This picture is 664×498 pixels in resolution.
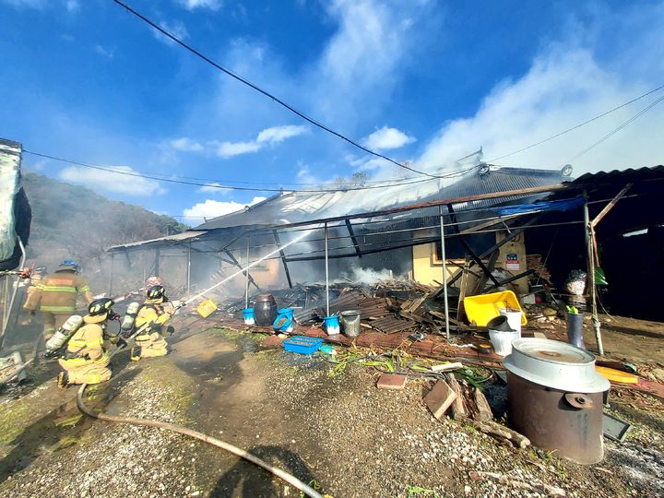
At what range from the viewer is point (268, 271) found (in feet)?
49.1

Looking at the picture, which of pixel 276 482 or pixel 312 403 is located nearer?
pixel 276 482

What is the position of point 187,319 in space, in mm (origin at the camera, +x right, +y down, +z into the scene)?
(-5987, 2927, 10242)

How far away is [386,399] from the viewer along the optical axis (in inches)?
154

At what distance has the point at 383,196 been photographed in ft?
66.7

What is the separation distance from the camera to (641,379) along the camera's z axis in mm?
4051

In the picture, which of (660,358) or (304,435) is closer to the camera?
(304,435)

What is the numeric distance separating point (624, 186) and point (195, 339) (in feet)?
37.5

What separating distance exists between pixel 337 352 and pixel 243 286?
35.5 ft

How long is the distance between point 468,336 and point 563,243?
260 inches

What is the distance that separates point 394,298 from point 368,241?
5.00 meters

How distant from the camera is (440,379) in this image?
13.8ft

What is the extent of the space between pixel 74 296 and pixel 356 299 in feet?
26.1

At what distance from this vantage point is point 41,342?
737 centimetres

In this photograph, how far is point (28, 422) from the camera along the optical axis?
383 centimetres

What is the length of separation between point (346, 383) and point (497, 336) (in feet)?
10.8

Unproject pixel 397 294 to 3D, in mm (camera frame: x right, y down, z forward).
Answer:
(2467, 1732, 9367)

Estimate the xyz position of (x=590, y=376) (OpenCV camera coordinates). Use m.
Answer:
(2.78, 1.37, 2.65)

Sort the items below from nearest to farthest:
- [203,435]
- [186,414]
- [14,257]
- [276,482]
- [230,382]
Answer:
[276,482]
[203,435]
[186,414]
[230,382]
[14,257]

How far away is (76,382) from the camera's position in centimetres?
487

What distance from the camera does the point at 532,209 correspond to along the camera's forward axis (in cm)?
538

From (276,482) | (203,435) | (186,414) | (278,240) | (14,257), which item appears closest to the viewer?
(276,482)

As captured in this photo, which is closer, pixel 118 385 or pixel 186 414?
pixel 186 414
